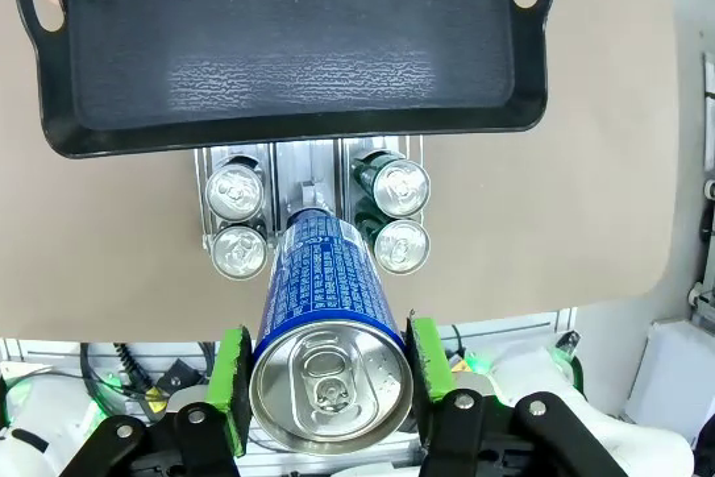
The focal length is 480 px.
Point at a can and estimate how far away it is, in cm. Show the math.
Location: (391, 179)
Endpoints: (373, 197), (414, 162)
Size in the image = √((414 - 373)² + (197 - 162)²) = 54 px
Actual size ≈ 4.8 cm
Distance = focal length · actual size / size in the image = 480 · 4.8 / 54 = 42.7 cm
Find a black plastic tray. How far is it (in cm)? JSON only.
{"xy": [231, 19], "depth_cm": 33.2}
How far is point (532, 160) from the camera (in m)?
0.554
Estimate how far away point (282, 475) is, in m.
0.810
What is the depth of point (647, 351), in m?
1.673
